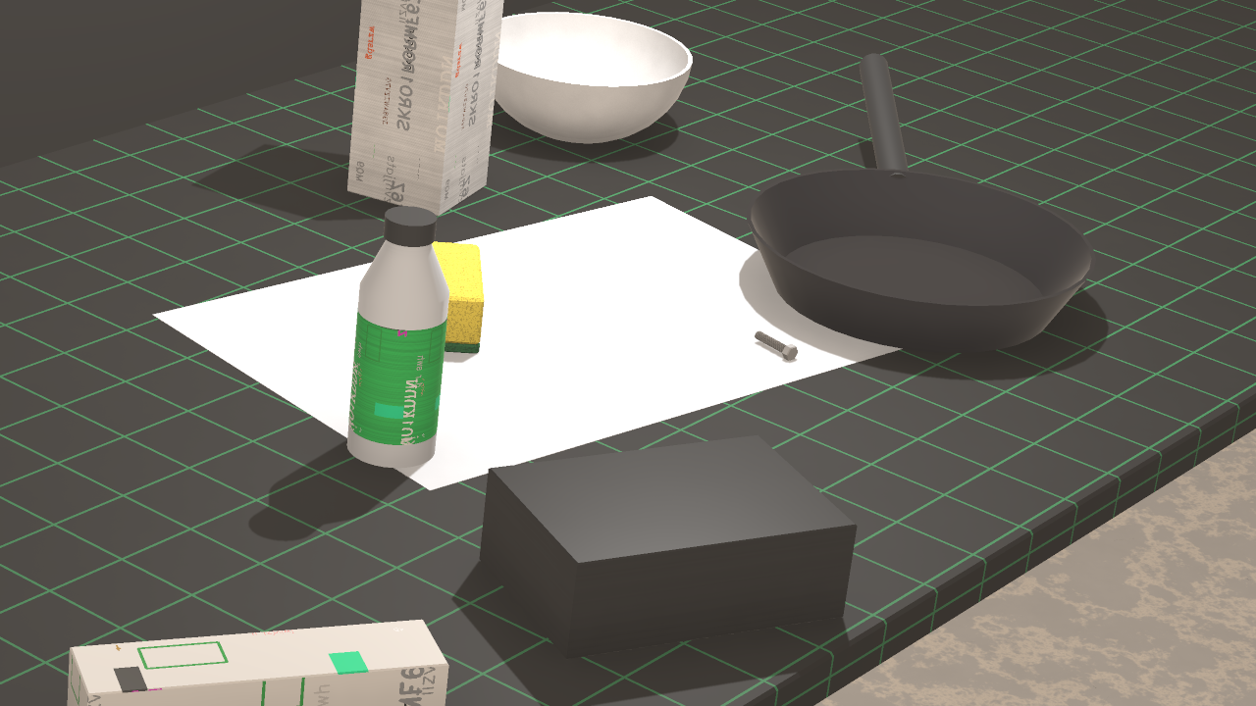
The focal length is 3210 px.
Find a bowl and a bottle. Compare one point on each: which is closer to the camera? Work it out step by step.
Bowl: at (587, 62), depth ≈ 248.6 cm
Bottle: at (399, 345), depth ≈ 184.8 cm
Compare the depths: 184.8 < 248.6
Closer to the camera: bottle
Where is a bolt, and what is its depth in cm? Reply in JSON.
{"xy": [784, 349], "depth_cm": 208.0}
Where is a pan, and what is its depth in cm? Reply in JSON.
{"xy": [915, 248], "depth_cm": 227.2}
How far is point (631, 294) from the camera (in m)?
2.153
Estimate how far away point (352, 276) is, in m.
2.131
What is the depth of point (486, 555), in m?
1.780
